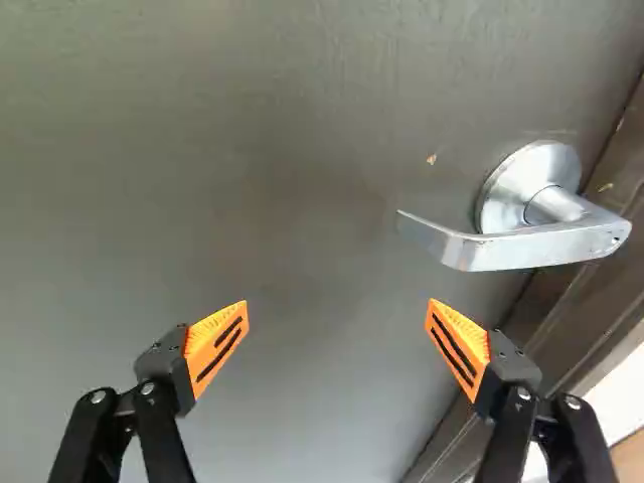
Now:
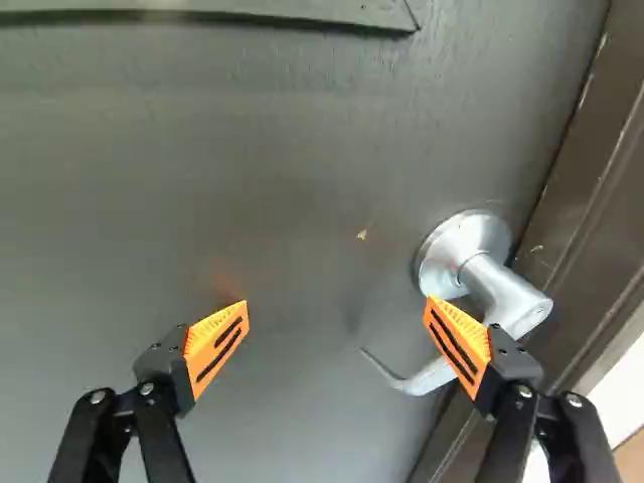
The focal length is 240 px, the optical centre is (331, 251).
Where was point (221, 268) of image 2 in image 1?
[293, 190]
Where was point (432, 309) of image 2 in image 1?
moved
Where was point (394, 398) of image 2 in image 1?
[434, 349]
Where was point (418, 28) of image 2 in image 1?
out of view
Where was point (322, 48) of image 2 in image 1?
out of view
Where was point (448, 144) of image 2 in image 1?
[528, 62]
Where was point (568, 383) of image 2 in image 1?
[625, 328]
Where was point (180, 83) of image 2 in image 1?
out of view
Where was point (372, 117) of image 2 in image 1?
[457, 25]
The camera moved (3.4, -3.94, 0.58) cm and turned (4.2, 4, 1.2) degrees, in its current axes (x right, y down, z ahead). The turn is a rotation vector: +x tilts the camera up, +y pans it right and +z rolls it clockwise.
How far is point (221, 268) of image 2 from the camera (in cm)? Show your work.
Match in image 1: (293, 190)
Lens distortion: small
With the camera's turn undone = (293, 190) rotated by (-4.2, -4, -1.2) degrees = (275, 209)
Disparity in y = 209 - 268 = -59 px
Pixels from centre = 209 - 251 = -42 px
Depth = (focal length × move down - pixels from centre × move ahead) / disparity = (240 × (-3.94) - (-42) × 0.58) / (-59) = (-945.6 - (-24.36)) / (-59) = -921.24 / (-59) = 15.6 cm
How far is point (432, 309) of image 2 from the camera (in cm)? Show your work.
Match in image 1: it moved, so can't triangulate
Depth by eye ≈ 17.6 cm
